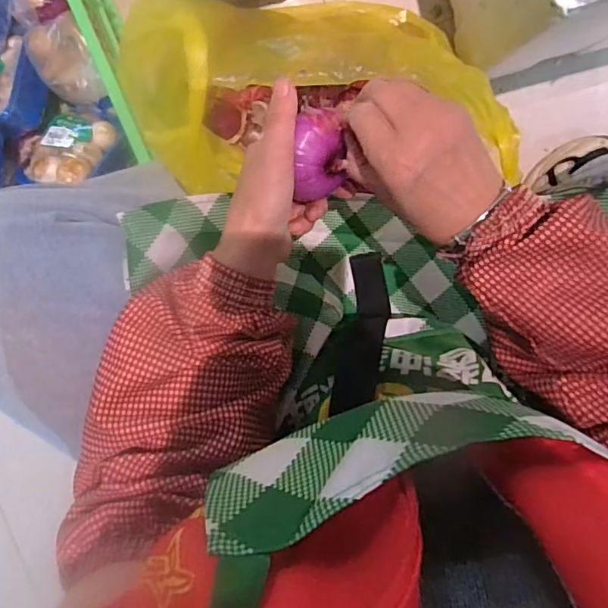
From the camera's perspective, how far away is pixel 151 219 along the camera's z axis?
1.187 feet

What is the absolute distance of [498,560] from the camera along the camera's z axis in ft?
0.694

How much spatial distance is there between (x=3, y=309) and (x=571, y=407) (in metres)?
0.358

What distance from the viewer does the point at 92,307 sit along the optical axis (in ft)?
1.128

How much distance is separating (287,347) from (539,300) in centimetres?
17.6

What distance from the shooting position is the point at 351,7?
2.012 feet

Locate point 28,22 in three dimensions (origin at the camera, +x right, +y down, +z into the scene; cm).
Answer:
(-37.2, -38.0, 61.0)

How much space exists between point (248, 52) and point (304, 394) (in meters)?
0.379

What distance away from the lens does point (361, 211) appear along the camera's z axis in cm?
50.9

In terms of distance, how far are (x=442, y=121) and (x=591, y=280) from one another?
0.130 meters

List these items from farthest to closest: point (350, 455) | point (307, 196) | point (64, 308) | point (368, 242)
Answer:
point (368, 242), point (307, 196), point (64, 308), point (350, 455)

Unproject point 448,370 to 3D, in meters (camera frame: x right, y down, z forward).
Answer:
(0.109, 0.049, 0.398)

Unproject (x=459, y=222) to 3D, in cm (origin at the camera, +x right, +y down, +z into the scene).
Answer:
(10.0, -5.4, 32.8)

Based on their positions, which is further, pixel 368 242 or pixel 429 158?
pixel 368 242

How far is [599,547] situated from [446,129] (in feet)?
0.744

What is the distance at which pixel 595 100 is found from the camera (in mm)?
682

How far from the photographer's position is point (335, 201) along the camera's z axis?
1.603 ft

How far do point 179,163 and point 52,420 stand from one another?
22.5 centimetres

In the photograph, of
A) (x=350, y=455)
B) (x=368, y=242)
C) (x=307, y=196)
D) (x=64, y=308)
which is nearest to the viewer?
(x=350, y=455)

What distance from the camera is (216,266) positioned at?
1.111 feet

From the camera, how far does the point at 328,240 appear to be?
502 millimetres

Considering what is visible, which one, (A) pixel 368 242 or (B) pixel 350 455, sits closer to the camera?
(B) pixel 350 455
